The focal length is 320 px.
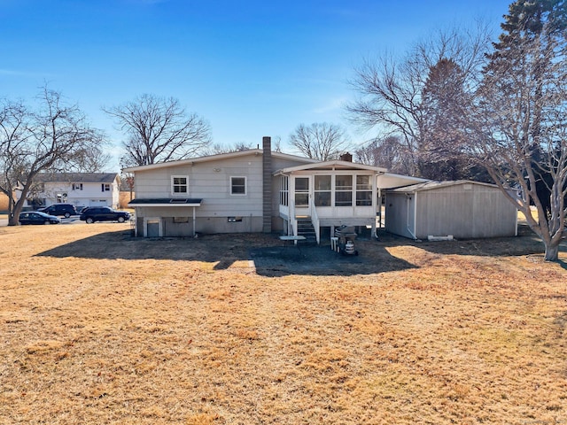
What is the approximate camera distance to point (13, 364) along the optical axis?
4.27 m

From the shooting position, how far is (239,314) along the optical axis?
238 inches

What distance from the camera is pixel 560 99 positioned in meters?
9.41

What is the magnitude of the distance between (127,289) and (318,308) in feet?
14.6

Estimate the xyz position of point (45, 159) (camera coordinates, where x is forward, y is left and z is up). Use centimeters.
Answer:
(2369, 1739, 385)

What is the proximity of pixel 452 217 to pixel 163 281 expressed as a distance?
42.7ft

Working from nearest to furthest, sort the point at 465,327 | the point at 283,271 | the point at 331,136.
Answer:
the point at 465,327 < the point at 283,271 < the point at 331,136

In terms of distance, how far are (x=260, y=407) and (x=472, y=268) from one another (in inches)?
338

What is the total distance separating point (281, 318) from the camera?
19.3 ft

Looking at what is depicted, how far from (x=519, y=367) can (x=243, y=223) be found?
13.9m

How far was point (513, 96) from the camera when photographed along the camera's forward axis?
1050 centimetres

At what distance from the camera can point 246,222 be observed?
17.0 metres

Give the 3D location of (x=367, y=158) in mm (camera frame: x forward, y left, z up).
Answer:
(47094, -12169, 7919)

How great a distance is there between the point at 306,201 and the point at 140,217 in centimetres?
830

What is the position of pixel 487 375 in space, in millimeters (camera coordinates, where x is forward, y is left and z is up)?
(4074, -2568, -2055)

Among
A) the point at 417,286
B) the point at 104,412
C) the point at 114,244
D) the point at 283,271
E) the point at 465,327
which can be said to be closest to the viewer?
the point at 104,412

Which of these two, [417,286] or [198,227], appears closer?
[417,286]

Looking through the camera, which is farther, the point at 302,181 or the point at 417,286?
the point at 302,181

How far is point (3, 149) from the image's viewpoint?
22.8 metres

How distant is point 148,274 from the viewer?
29.2 ft

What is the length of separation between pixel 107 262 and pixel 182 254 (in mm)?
2428

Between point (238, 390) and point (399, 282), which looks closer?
point (238, 390)

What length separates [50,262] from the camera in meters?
10.4
